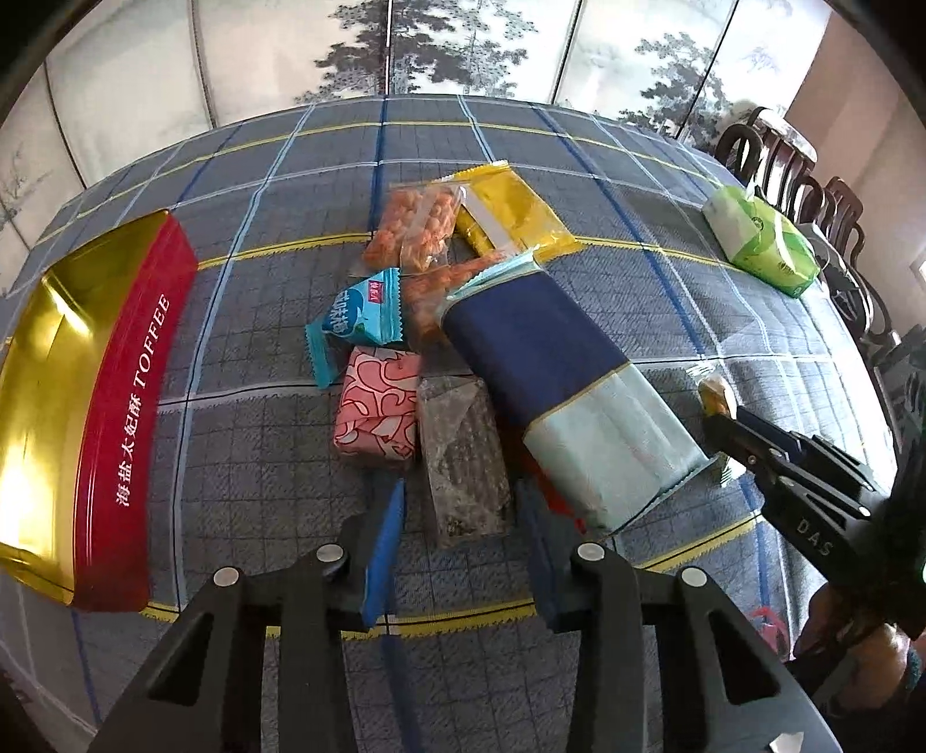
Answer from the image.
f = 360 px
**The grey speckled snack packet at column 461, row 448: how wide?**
Around 2.6 cm.

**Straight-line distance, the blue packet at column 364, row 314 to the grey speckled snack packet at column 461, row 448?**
Around 7.1 cm.

